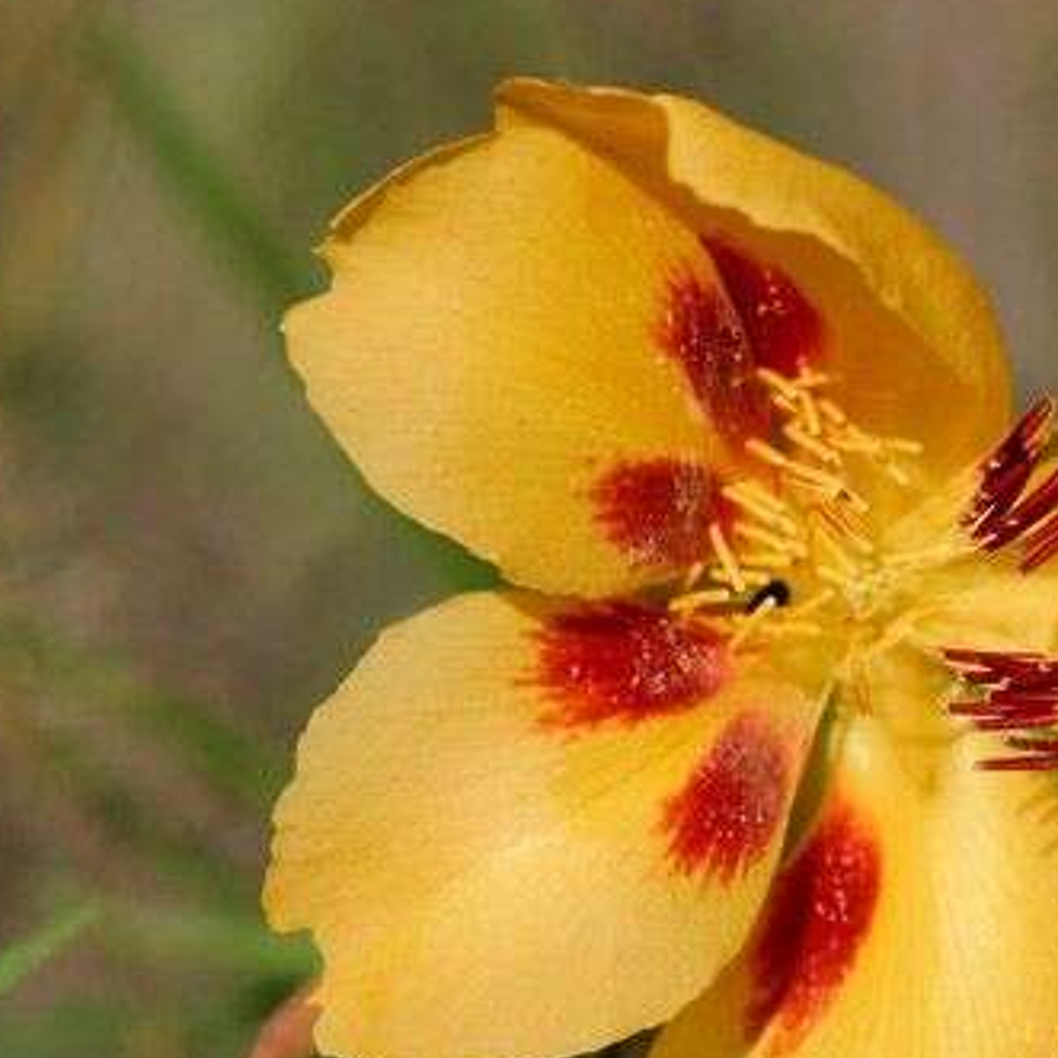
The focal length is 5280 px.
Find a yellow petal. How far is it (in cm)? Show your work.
Location: (621, 327)
Endpoints: (289, 353), (986, 302)
Size in the image = sqrt((986 - 289)**2 + (353 - 302)**2) = 699 px
True size ~ 2.0 cm
Distance = focal length * true size / size in the image = 5280 * 2.0 / 699 = 15.1 cm
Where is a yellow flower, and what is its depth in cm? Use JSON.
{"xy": [832, 666], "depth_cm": 16.0}
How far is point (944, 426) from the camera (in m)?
0.158
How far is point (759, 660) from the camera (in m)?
0.160
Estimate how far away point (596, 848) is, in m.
0.150
